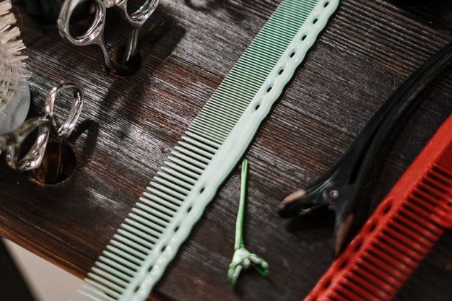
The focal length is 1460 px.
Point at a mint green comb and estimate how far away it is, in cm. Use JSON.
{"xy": [203, 159], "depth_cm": 65.4}
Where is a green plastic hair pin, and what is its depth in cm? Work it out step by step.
Position in the image: (239, 245)
Edges: (236, 284), (243, 159)
Size in the image = √((243 − 236)² + (284 − 159)²) = 125 px
Real size ≈ 5.3 cm
Distance = focal length × real size ÷ size in the image = 1460 × 5.3 ÷ 125 = 61.9 cm
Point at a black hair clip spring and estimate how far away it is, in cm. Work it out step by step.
Position in the image: (364, 155)
Edges: (289, 217), (449, 44)
Size in the image = √((449 − 289)² + (217 − 44)²) = 236 px
Real size ≈ 10.2 cm
Distance = focal length × real size ÷ size in the image = 1460 × 10.2 ÷ 236 = 63.1 cm
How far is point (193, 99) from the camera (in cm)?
67.8
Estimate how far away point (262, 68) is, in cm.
68.1
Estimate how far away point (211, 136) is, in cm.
66.1
